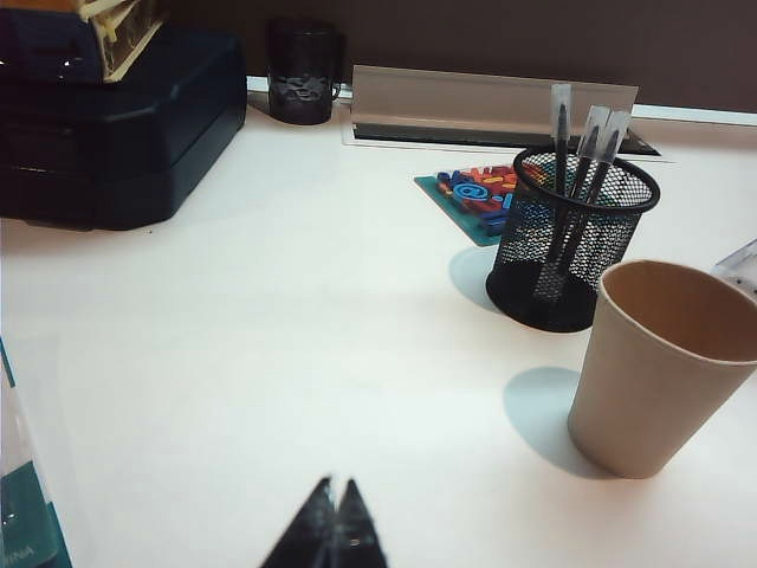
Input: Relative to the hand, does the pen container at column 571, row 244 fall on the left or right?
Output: right
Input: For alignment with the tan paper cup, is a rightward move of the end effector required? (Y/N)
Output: Y
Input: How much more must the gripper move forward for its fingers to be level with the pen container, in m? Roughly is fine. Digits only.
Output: 0.24
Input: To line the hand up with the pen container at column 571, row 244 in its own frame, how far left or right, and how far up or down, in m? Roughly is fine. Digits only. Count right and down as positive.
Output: (0.12, 0.06)
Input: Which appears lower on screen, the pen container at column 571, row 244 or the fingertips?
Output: the fingertips
